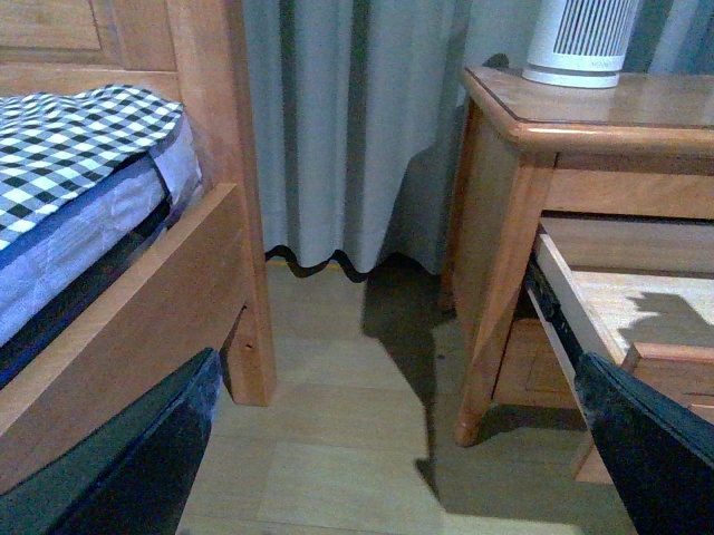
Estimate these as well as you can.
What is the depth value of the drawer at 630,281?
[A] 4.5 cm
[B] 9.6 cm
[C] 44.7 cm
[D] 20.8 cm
C

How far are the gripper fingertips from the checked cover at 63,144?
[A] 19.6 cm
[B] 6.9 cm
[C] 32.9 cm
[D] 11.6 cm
C

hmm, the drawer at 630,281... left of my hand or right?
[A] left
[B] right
B

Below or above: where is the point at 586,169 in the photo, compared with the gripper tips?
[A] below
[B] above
B

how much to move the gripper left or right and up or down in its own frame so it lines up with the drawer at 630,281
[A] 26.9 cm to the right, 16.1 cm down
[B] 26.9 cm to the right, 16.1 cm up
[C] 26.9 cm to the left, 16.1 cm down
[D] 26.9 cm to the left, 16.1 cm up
A

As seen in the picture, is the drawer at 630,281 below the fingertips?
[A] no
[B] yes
A

